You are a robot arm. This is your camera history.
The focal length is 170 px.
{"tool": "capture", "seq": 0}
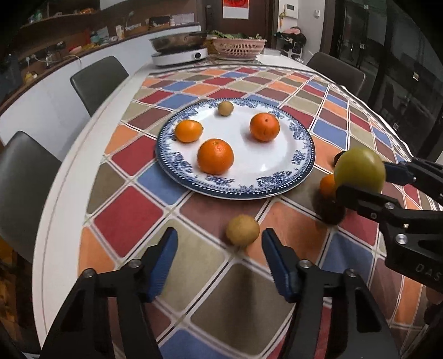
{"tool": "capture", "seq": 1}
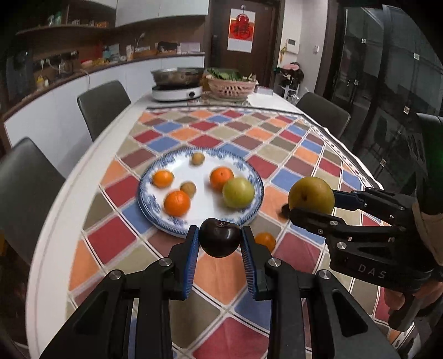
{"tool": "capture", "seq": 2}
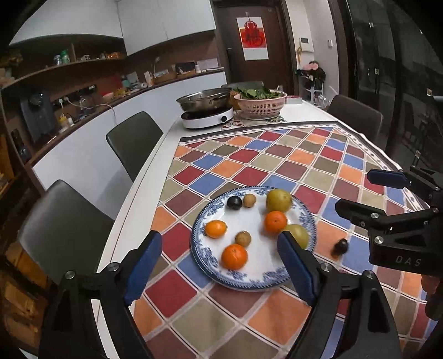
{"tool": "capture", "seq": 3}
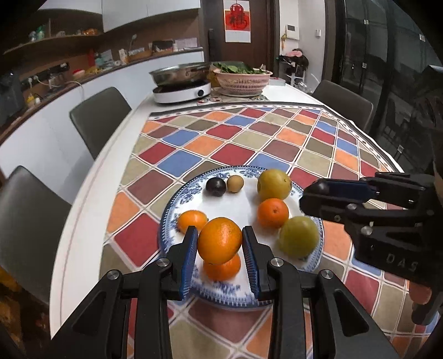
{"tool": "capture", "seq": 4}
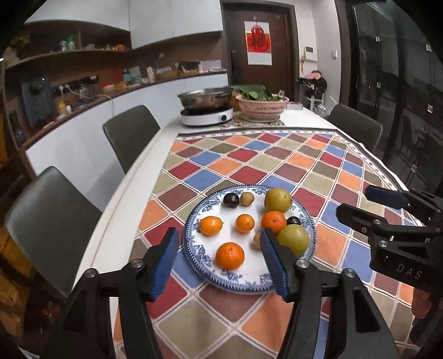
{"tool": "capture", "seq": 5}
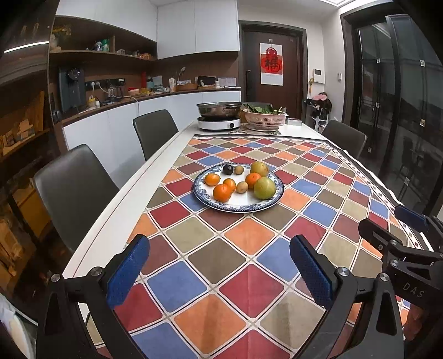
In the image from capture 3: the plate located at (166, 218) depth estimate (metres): 0.22
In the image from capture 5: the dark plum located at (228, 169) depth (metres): 0.45
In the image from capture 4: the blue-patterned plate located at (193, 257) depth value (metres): 0.23
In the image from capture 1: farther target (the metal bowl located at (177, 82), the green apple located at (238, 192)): metal bowl
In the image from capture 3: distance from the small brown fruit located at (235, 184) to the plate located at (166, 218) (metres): 0.11
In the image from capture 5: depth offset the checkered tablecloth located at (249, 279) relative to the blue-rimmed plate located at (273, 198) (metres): -0.13
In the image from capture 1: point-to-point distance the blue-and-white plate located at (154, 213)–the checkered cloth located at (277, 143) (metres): 0.36
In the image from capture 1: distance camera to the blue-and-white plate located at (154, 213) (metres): 0.24
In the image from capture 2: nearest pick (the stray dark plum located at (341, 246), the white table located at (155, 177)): stray dark plum
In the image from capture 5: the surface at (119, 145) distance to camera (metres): 1.02
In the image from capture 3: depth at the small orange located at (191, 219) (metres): 0.20
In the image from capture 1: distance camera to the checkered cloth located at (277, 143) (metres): 0.44
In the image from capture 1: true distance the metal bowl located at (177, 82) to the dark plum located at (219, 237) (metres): 0.73
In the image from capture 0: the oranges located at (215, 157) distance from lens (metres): 0.17
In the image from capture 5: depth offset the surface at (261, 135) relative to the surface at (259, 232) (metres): 0.52
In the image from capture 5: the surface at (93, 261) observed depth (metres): 0.23
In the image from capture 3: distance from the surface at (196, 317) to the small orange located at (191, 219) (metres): 0.12
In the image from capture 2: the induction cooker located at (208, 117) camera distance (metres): 0.66
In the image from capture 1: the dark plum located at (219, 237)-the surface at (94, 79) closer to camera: dark plum located at (219, 237)
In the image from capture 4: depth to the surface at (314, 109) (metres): 1.72
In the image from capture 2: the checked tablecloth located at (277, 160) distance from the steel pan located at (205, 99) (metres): 0.41
